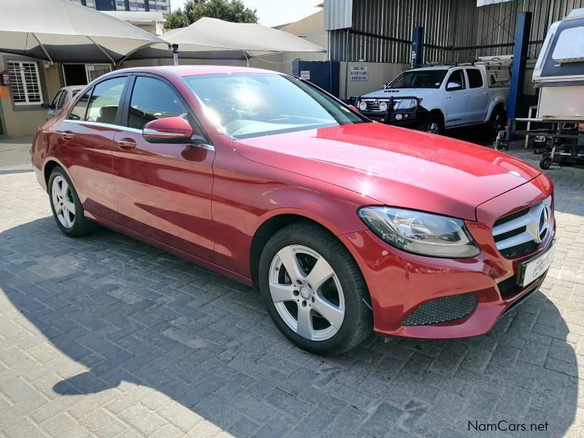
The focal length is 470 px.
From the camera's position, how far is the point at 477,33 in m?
19.4

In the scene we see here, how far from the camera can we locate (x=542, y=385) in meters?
2.48

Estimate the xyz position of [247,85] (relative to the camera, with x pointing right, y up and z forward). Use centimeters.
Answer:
(-35, 105, 370)

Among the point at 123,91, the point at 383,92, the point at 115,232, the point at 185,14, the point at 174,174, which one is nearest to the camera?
the point at 174,174

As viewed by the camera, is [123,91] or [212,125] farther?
[123,91]

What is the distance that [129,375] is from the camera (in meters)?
2.66

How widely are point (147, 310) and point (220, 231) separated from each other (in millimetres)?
867

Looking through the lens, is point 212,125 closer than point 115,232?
Yes

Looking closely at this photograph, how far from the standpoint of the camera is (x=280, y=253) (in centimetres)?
276

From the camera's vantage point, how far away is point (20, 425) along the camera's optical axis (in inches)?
90.6

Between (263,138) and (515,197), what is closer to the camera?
(515,197)

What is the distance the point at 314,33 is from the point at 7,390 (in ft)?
97.9

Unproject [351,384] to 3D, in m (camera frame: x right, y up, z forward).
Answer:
(0.32, -0.89, 2.54)

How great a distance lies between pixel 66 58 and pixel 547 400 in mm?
18277

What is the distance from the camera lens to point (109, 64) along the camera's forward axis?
1884 centimetres

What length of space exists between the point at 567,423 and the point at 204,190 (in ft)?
7.83

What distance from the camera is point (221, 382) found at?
2.59 metres

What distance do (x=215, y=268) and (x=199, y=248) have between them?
186mm

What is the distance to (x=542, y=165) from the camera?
8266 mm

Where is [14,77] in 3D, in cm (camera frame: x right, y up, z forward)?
(-946, 482, 1617)

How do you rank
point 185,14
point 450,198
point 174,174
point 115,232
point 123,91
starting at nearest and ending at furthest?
point 450,198 → point 174,174 → point 123,91 → point 115,232 → point 185,14

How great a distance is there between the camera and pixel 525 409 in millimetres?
2301

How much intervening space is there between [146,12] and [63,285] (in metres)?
27.2
